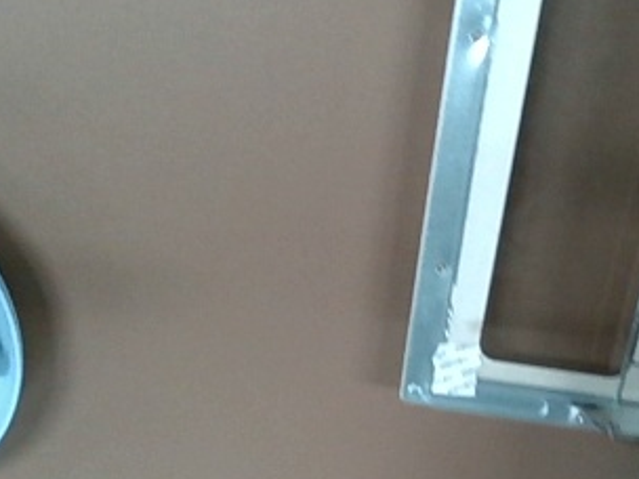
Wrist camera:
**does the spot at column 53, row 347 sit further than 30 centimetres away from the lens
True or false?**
True.

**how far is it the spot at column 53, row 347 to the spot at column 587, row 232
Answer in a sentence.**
Measured point to point, the spot at column 53, row 347 and the spot at column 587, row 232 are 32.5 centimetres apart.

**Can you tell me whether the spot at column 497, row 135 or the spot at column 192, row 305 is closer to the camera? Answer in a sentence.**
For the spot at column 497, row 135 versus the spot at column 192, row 305, closer to the camera is the spot at column 497, row 135.

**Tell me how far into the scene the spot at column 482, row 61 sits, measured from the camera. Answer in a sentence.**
The picture puts the spot at column 482, row 61 at a depth of 40.1 centimetres.

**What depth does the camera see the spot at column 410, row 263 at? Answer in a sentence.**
In this image, the depth of the spot at column 410, row 263 is roughly 47.1 centimetres.

